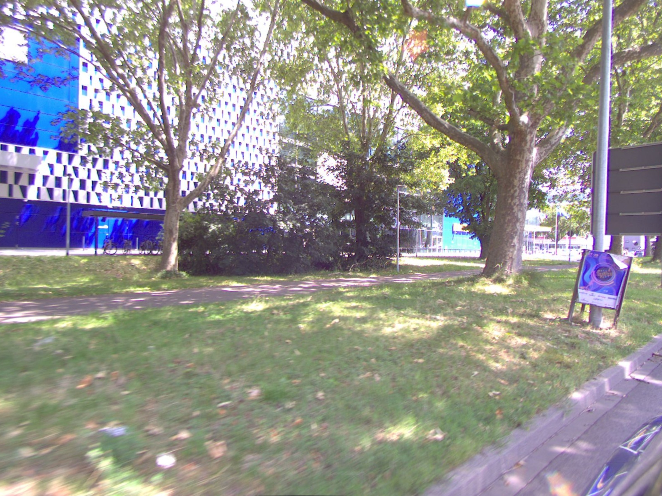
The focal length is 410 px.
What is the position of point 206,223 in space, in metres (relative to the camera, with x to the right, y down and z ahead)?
(-6.61, -1.26, 21.38)

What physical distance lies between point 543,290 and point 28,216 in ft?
91.7

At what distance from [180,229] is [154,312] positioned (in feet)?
44.8

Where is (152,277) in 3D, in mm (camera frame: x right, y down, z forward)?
(-8109, 1294, 18108)

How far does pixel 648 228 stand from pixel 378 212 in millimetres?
14554

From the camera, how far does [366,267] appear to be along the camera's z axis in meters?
24.7

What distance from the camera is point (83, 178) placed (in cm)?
2637

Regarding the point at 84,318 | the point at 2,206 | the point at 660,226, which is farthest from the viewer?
the point at 2,206

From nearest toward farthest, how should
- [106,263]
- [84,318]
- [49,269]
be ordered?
1. [84,318]
2. [49,269]
3. [106,263]

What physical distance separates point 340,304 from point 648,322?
17.9 ft

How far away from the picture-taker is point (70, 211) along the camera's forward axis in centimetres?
2597

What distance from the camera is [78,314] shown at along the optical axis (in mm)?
7353

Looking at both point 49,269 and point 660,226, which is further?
point 49,269

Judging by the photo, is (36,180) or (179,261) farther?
(36,180)

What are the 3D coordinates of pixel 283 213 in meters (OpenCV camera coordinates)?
(-2.46, -1.73, 20.98)

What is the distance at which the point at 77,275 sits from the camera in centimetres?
1860

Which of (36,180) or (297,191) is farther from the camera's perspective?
(36,180)

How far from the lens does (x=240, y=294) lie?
11828mm

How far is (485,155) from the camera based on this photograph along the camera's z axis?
39.5 feet

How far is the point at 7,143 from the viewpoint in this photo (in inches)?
926

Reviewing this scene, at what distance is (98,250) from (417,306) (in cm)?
2523

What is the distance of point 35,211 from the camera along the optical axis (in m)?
24.6

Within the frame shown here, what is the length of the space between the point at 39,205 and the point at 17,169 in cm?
236
